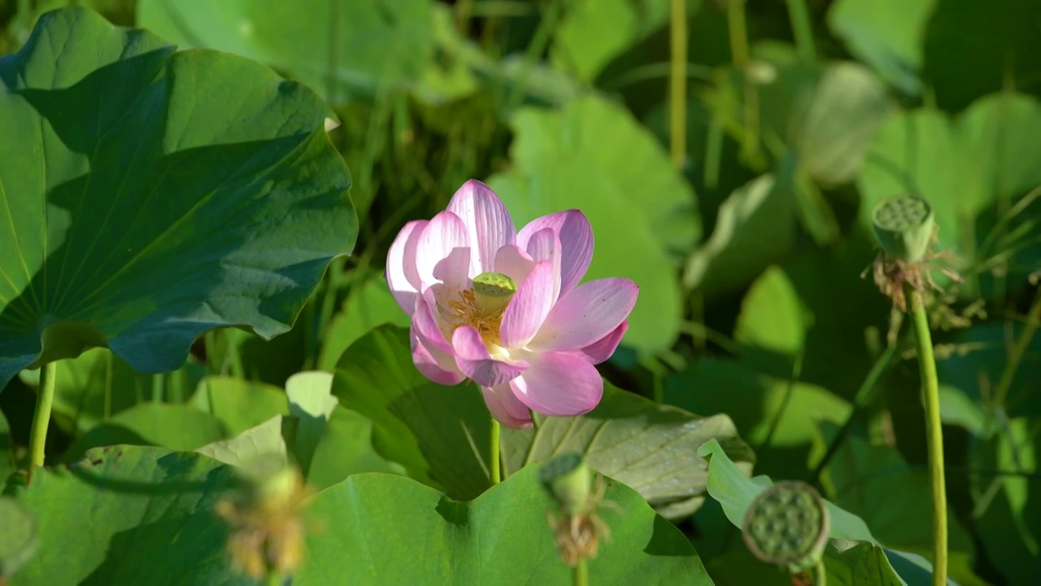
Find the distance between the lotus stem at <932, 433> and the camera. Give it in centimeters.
125.4 cm
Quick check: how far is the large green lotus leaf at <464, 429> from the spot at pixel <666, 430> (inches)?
7.2 in
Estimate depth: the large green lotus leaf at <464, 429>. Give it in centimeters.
145.7 cm
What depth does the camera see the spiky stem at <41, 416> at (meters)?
1.340 m
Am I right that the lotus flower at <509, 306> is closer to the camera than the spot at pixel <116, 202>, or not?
yes
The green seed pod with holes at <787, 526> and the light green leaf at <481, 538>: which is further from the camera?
the light green leaf
